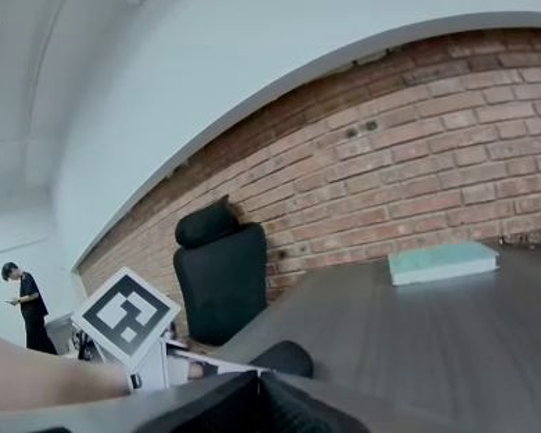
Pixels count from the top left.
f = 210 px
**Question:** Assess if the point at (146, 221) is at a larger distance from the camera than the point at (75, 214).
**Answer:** no

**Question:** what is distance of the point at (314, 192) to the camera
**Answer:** around 775 mm

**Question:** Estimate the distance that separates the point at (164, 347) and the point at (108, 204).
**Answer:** around 1681 mm

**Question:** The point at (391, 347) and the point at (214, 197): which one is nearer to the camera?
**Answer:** the point at (391, 347)

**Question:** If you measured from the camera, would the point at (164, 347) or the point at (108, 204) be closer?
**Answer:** the point at (164, 347)

